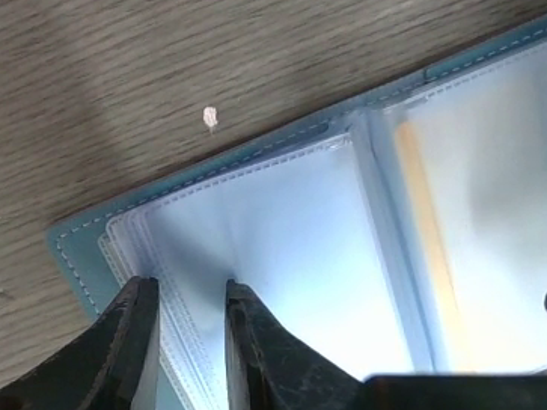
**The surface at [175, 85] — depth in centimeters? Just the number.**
13.6

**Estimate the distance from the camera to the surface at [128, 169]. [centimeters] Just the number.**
14.1

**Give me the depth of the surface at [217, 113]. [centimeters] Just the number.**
14.1

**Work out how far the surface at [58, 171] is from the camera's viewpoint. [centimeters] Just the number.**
13.7

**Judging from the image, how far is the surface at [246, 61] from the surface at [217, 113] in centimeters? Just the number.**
1.4

